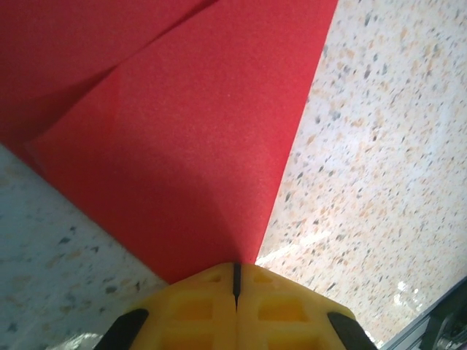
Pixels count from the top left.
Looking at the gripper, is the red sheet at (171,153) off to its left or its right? Left
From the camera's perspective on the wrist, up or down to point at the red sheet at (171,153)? Up
